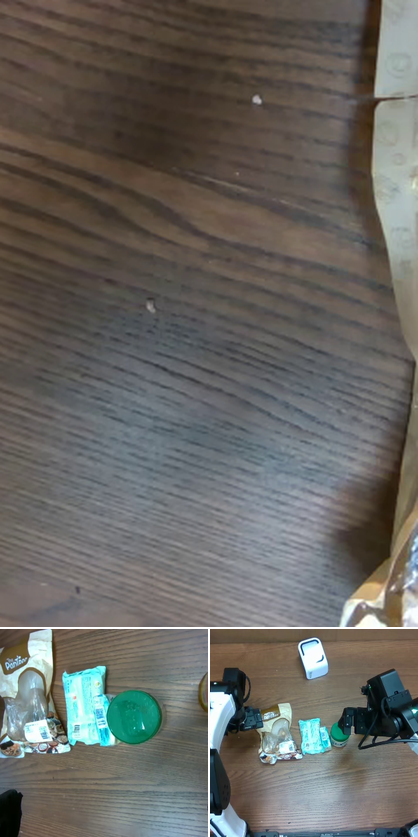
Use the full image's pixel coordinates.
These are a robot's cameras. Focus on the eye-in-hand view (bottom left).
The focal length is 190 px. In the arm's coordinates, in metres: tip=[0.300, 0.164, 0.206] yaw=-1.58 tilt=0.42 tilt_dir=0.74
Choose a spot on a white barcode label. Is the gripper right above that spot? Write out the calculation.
White barcode label: pixel (36, 732)
Where the gripper would land: (160, 738)
Gap right in the image: about -0.212 m
Gap up in the image: about 0.004 m
Image right, in the arm's axes = (cos(yaw), sin(yaw)) = (cos(-1.58), sin(-1.58)) = (-0.009, -1.000)
Image up, in the arm's axes = (-sin(yaw), cos(yaw)) = (1.000, -0.009)
Move = gap right * image right + gap up * image up = -0.212 * (-0.009, -1.000) + 0.004 * (1.000, -0.009) = (0.006, 0.212) m
New position = tip + move = (0.300, 0.164) + (0.006, 0.212) = (0.306, 0.376) m
Distance to move = sqrt(0.006^2 + 0.212^2) = 0.212 m
Lined up (within 0.02 m)? 0.212 >= 0.02, so no
